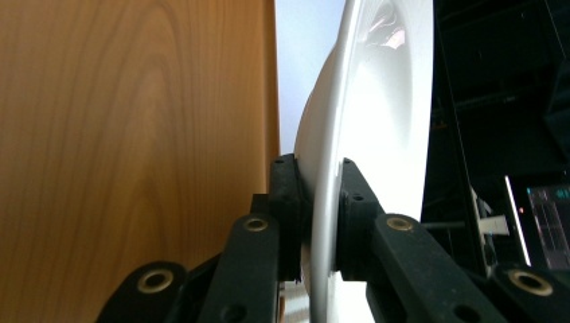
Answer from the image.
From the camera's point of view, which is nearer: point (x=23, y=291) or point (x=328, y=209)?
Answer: point (x=328, y=209)
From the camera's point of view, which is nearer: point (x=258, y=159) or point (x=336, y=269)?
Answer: point (x=336, y=269)
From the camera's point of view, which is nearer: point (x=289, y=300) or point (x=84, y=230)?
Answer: point (x=84, y=230)
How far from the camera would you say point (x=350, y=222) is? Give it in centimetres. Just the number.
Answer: 7.5
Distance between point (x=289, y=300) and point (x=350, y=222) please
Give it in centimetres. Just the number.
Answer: 22.6
